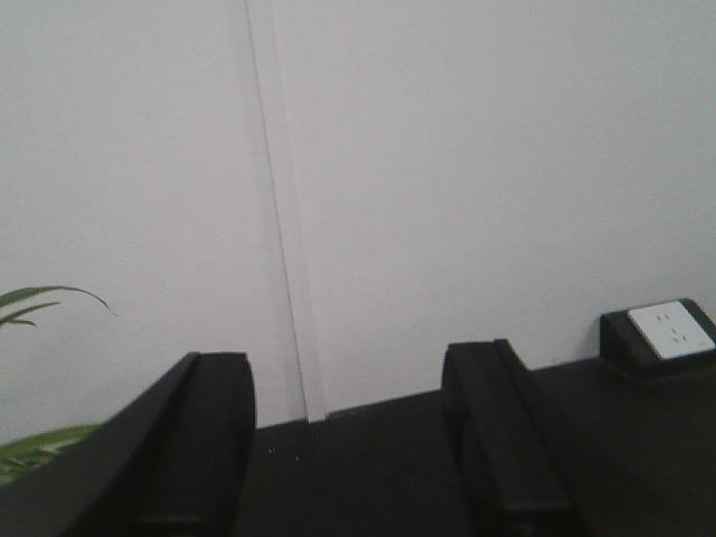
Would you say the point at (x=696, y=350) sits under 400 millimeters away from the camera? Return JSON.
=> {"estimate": false}
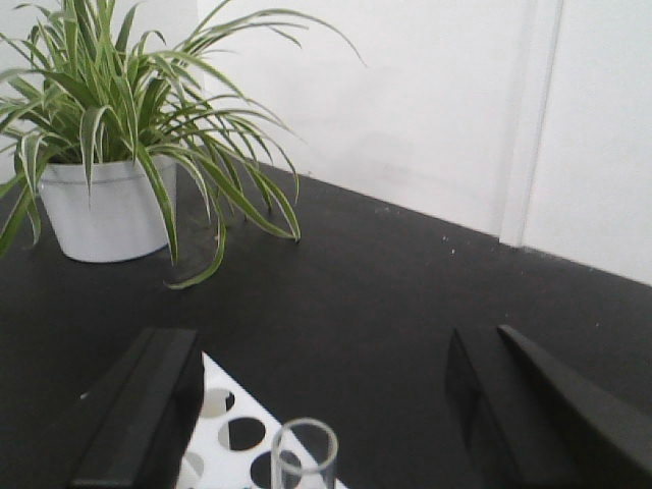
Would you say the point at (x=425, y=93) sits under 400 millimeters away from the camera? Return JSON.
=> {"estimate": false}
